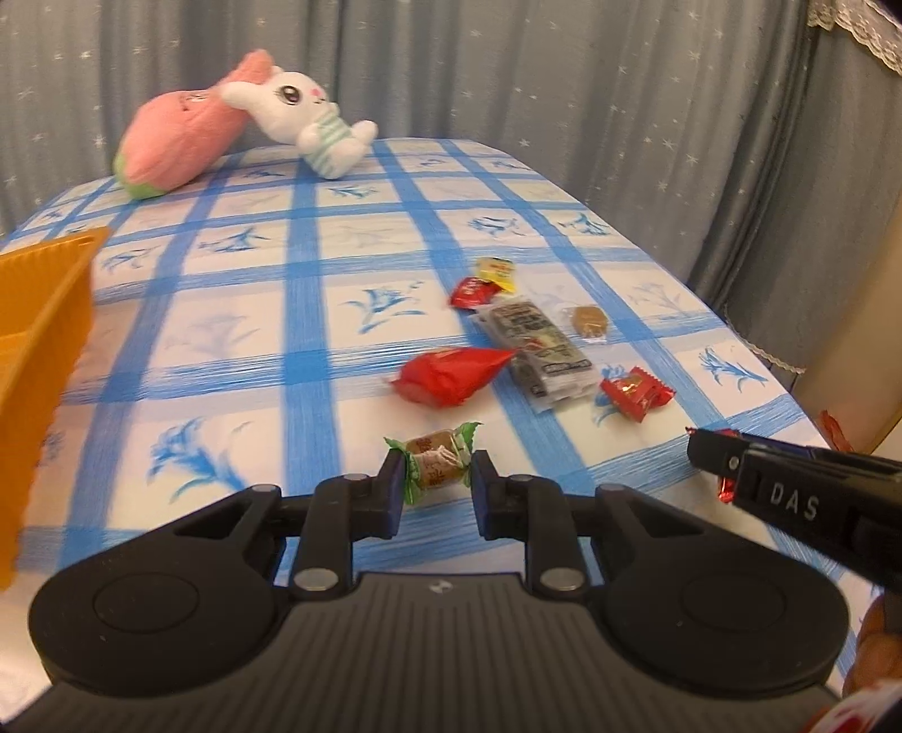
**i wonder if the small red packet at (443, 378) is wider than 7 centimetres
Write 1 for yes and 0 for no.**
0

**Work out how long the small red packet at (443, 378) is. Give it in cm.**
5.4

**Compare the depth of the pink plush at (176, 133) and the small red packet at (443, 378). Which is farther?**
pink plush

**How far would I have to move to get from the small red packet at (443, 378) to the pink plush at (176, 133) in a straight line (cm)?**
44.0

